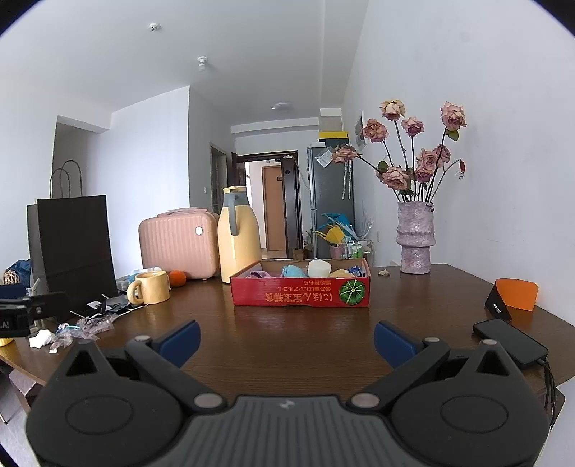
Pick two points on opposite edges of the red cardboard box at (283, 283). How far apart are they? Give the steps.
Physical size ≈ 32.3 cm
Edges: (231, 284), (369, 282)
Size in pixels = √((369 - 231)² + (284 - 282)²) = 138 px
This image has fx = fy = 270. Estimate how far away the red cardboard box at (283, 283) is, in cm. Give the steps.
Depth = focal length × physical size / size in pixels = 270 × 32.3 / 138 = 63.2 cm
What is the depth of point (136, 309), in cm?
62.9
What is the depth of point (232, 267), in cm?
84.5
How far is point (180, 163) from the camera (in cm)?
295.7
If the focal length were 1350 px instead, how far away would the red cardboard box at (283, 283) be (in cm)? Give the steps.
Depth = focal length × physical size / size in pixels = 1350 × 32.3 / 138 = 316.0 cm
